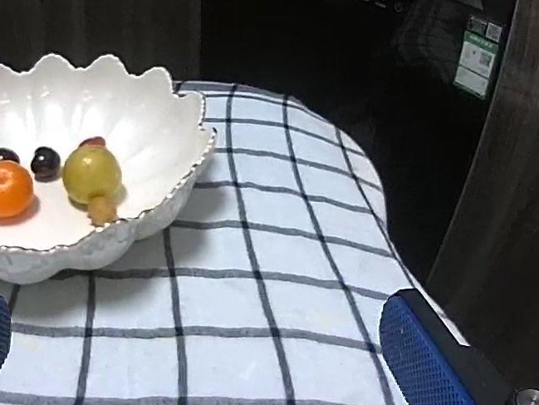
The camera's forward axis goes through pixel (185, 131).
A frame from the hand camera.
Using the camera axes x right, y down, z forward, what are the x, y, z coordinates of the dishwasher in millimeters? [228, -168, 608]
